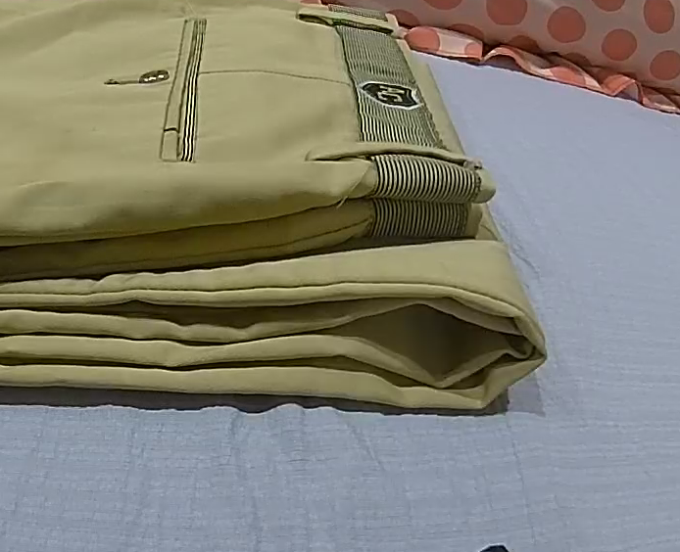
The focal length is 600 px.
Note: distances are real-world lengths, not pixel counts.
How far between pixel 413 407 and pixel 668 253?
0.155 meters

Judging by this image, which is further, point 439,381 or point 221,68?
point 221,68

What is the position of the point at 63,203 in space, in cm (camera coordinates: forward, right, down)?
(14.1, -6.8, -2.0)

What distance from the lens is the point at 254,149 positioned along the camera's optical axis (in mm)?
190

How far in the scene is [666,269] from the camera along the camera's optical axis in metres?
0.220

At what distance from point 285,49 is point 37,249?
0.155 m

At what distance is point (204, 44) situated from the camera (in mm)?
253

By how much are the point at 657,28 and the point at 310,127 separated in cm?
31.7

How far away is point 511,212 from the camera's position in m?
0.227

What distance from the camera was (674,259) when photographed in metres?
0.227

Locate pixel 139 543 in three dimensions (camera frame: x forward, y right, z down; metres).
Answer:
(0.108, -0.039, 0.054)

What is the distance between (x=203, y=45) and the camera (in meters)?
0.253

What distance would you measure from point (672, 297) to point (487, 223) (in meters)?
0.084

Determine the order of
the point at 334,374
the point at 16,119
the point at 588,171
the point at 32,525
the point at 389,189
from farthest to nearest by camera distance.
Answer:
the point at 588,171, the point at 16,119, the point at 389,189, the point at 334,374, the point at 32,525

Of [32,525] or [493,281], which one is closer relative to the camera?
[32,525]

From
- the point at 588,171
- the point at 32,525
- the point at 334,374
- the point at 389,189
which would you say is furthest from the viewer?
the point at 588,171

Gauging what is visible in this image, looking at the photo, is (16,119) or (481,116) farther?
(481,116)

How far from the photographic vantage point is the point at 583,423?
0.152 metres

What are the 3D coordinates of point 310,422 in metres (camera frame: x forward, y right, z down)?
(0.138, -0.007, 0.034)

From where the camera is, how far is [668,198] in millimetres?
273

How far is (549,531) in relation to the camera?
0.125 m

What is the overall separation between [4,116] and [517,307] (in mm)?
191

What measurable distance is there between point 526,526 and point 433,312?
57 mm
